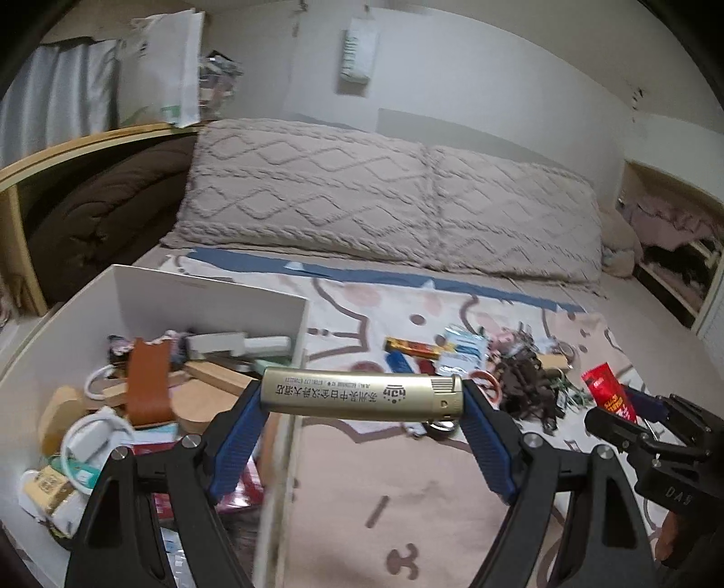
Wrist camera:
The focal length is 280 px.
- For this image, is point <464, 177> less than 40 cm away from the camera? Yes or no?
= No.
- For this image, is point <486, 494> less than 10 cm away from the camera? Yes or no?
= No.
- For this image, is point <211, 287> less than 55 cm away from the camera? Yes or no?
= Yes.
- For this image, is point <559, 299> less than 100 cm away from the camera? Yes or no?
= Yes.
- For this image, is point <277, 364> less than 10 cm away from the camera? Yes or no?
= No.
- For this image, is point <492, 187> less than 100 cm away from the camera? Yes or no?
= Yes.
